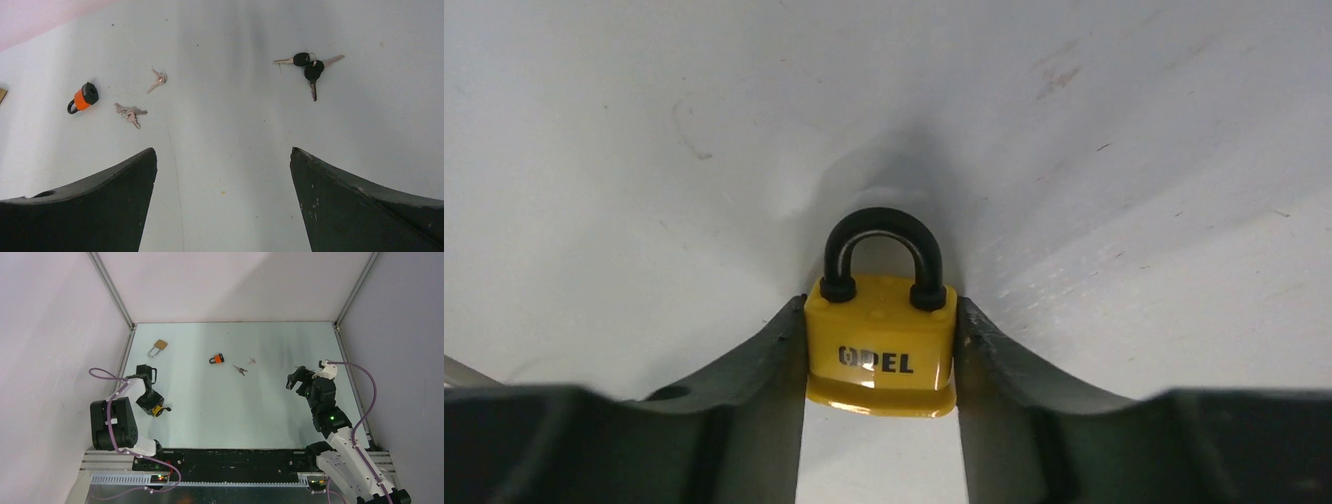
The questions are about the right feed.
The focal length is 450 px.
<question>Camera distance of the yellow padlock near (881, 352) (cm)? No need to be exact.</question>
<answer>approximately 12cm</answer>
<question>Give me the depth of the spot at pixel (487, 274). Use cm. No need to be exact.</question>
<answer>approximately 15cm</answer>
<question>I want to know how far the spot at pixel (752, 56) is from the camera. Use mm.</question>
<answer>approximately 106mm</answer>
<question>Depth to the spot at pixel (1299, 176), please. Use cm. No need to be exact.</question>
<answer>approximately 12cm</answer>
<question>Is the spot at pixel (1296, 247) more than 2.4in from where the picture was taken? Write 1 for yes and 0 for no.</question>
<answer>1</answer>
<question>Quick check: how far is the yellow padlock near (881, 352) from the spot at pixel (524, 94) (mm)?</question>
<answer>approximately 114mm</answer>
